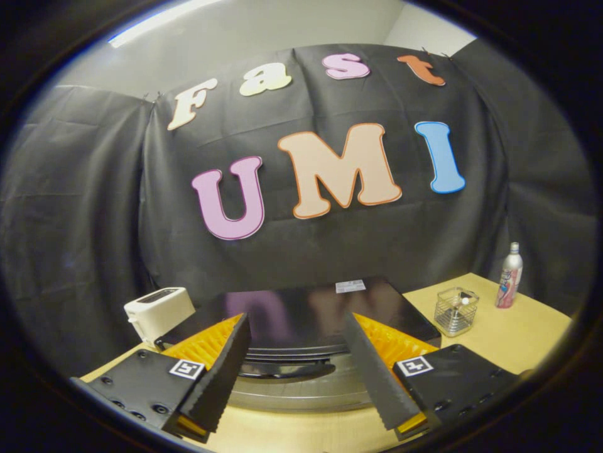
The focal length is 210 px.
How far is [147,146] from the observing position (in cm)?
77.7

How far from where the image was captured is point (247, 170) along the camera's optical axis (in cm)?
67.2

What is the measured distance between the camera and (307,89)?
0.63 metres

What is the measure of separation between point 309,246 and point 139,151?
1035 millimetres

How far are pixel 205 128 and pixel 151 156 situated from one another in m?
0.35

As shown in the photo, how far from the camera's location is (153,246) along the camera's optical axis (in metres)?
0.75

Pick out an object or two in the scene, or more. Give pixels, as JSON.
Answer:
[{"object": "tan table", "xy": [523, 340]}]

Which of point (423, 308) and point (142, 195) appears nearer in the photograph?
point (423, 308)

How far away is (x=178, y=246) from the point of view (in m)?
0.74

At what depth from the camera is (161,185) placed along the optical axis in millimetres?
752

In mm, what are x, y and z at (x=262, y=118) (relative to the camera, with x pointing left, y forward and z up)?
(144, 664, 465)

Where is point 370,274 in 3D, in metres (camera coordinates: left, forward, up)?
(-0.232, 0.648, -0.184)

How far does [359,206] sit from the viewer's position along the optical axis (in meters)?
0.63

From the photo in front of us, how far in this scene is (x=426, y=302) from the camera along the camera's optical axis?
1.635 ft

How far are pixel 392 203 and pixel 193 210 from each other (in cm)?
72.5

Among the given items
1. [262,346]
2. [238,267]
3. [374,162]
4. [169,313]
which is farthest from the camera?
[238,267]

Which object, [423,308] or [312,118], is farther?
[312,118]

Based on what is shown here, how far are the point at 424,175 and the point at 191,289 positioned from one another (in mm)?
1028
